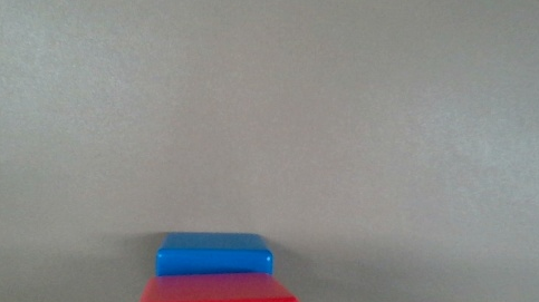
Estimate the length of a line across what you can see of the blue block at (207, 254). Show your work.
Real size ≈ 4.9 cm
Edge pixels: (156, 254), (272, 254)
Apparent size = 272 − 156 = 116 px
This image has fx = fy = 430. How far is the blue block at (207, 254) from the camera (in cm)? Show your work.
Depth = focal length × real size / apparent size = 430 × 4.9 / 116 = 18.2 cm
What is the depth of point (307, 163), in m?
0.230
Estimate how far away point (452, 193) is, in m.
0.240
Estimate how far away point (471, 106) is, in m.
0.238
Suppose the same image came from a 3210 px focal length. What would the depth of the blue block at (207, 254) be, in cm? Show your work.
Depth = focal length × real size / apparent size = 3210 × 4.9 / 116 = 135.6 cm
